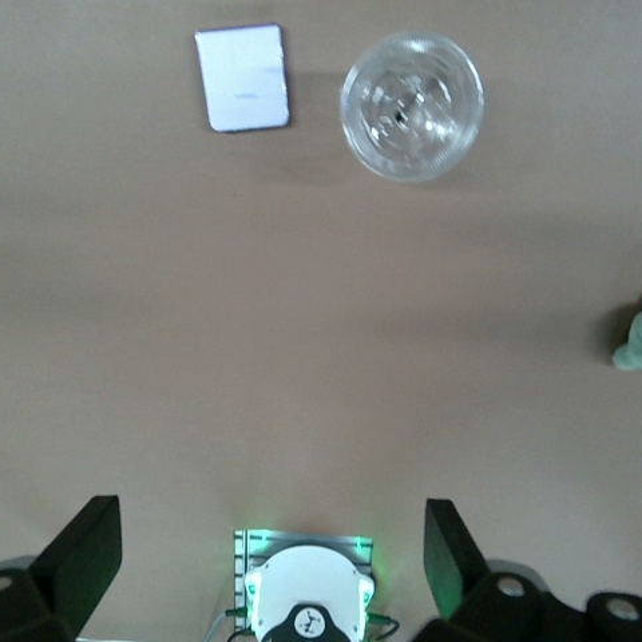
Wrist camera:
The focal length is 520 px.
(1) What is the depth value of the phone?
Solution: It's about 48.0 cm away.
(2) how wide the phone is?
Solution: Roughly 7.9 cm.
